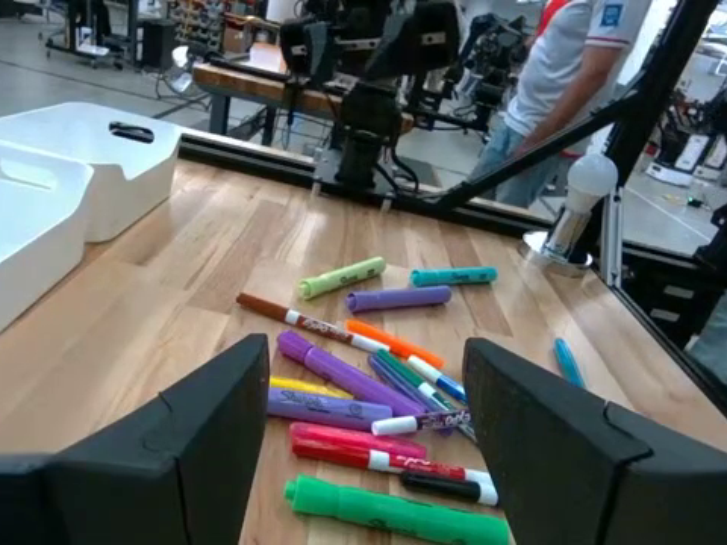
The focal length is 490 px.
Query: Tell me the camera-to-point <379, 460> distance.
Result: 0.29 m
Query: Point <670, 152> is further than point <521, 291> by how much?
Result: 3.22 m
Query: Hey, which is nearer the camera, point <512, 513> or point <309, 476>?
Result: Point <512, 513>
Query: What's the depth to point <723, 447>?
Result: 0.41 m
